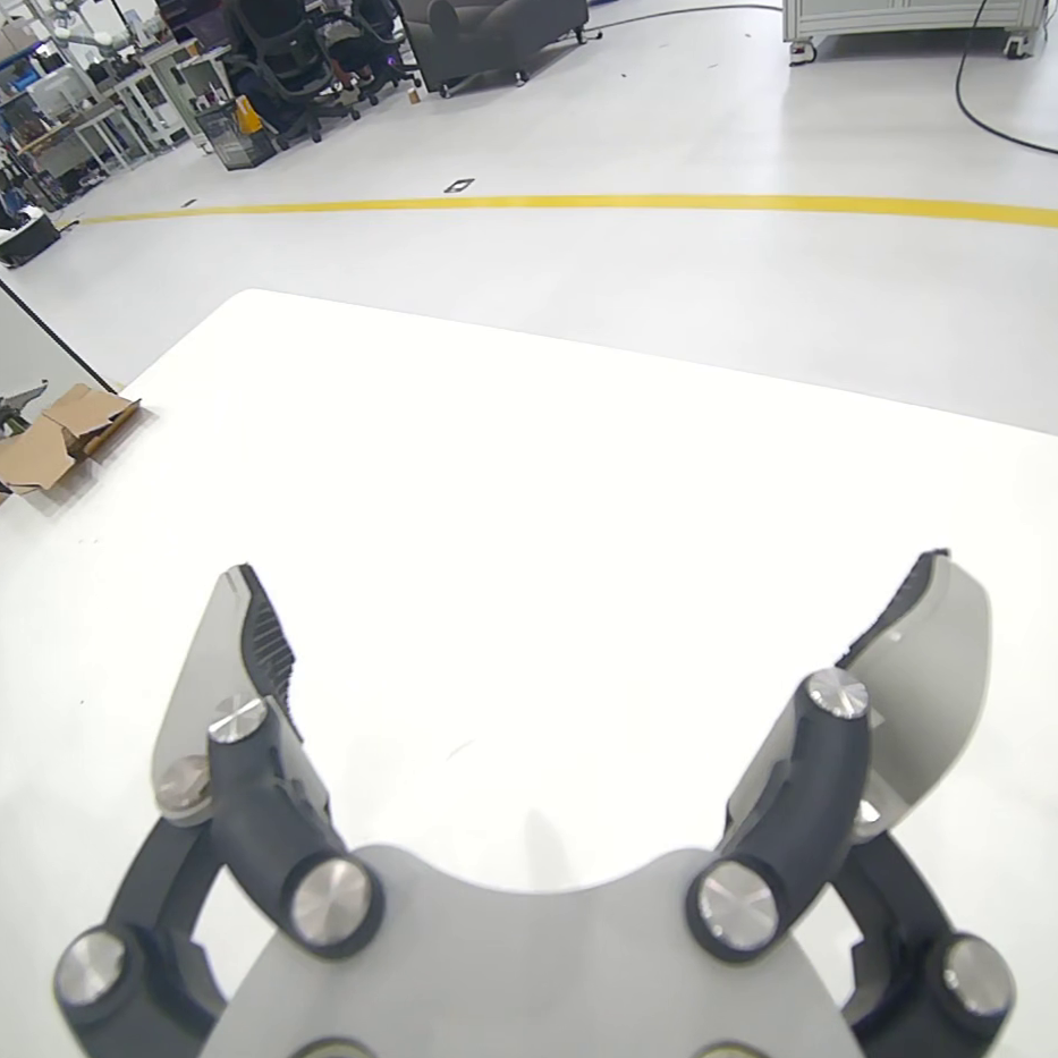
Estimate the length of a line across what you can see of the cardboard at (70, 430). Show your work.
Actual span ≈ 14.9 cm
Endpoints: (0, 481), (118, 397)
Apparent span = √((118 - 0)² + (481 - 397)²) = 145 px
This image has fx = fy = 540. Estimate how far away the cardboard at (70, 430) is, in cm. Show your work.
Distance = focal length · actual span / apparent span = 540 · 14.9 / 145 = 55.5 cm
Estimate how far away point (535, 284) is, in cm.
172.3
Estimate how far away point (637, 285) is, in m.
1.571
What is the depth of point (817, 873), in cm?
6.0
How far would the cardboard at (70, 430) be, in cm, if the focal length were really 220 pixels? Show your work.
Distance = focal length · actual span / apparent span = 220 · 14.9 / 145 = 22.6 cm
